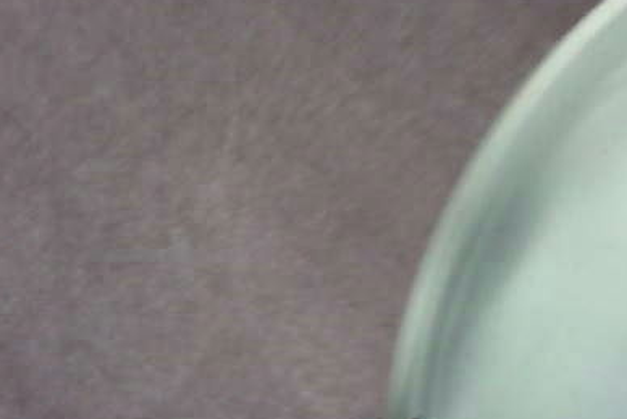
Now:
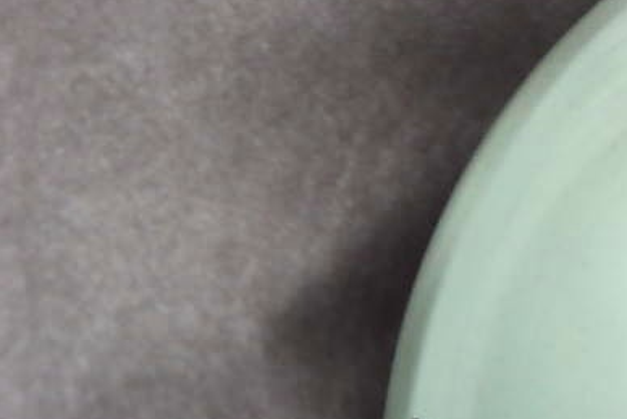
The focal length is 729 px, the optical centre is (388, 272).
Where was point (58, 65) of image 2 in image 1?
[69, 97]
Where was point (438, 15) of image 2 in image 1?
[272, 47]
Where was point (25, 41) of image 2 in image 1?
[52, 87]
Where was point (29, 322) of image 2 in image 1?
[56, 232]
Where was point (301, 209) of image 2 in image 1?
[202, 160]
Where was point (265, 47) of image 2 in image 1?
[176, 76]
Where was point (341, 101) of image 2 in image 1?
[220, 99]
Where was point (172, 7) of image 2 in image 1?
[125, 62]
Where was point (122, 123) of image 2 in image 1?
[102, 123]
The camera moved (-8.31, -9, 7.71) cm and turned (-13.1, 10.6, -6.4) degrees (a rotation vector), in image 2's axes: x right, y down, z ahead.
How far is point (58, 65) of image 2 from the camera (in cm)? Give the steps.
Same point in image 1: (69, 97)
Lens distortion: small
With the camera's turn undone = (69, 97) rotated by (13.1, -10.6, 6.4) degrees = (-114, -178)
Shift in y = -178 - 65 = -243 px
Pixels from centre = -178 - 272 = -450 px
Depth = (focal length * move down - pixels from centre * move ahead) / shift = (729 * (-9) - (-450) * 7.71) / (-243) = (-6561 - (-3469.5)) / (-243) = -3091.5 / (-243) = 12.7 cm
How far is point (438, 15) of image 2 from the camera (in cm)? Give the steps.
Same point in image 1: (272, 47)
Lens distortion: small
With the camera's turn undone = (272, 47) rotated by (13.1, -10.6, 6.4) degrees = (147, -193)
Shift in x = 147 - 438 = -291 px
Pixels from centre = 147 - 388 = -241 px
Depth = (focal length * move right - pixels from centre * move ahead) / shift = (729 * (-8.31) - (-241) * 7.71) / (-291) = (-6057.99 - (-1858.11)) / (-291) = -4199.88 / (-291) = 14.4 cm
